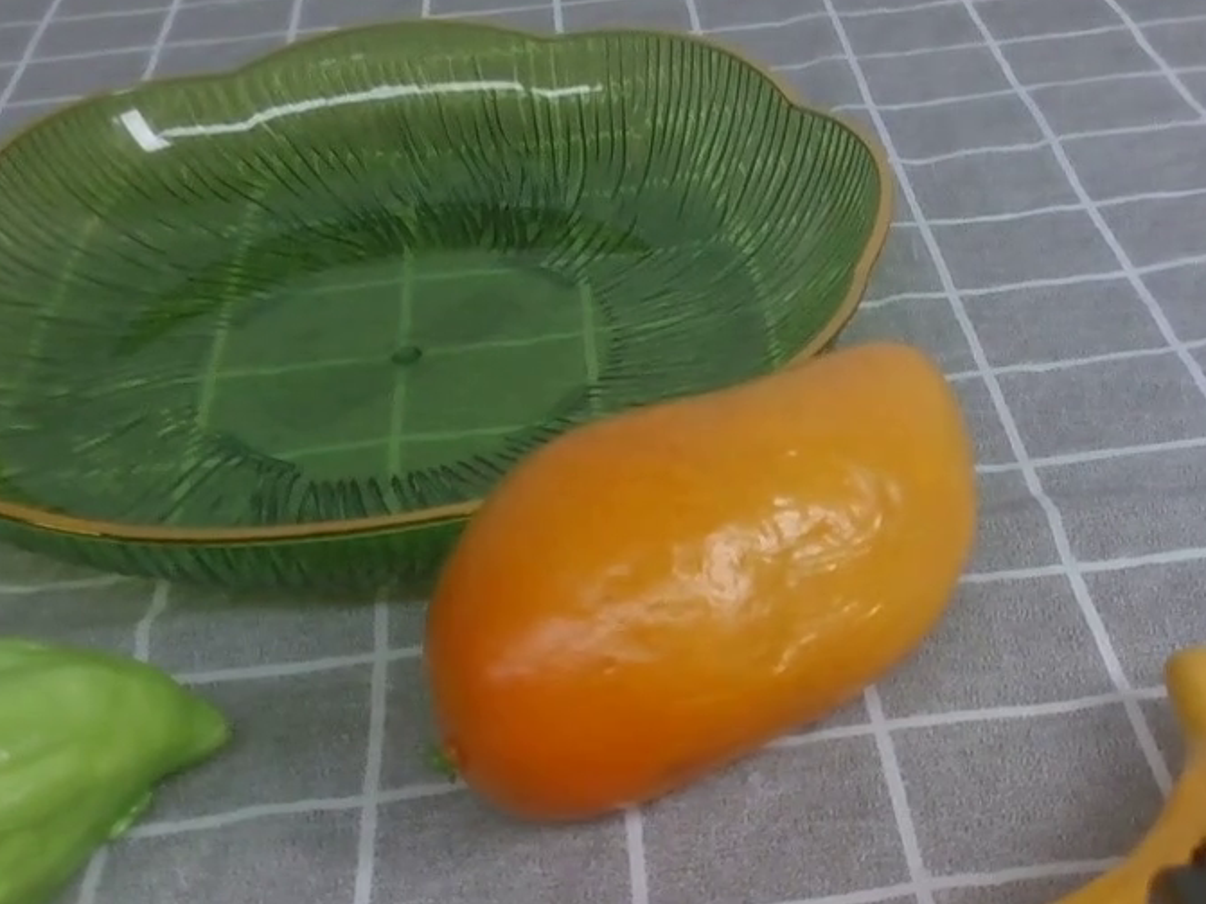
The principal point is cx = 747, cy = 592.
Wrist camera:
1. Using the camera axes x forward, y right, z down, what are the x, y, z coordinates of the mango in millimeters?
(268, -7, -3)
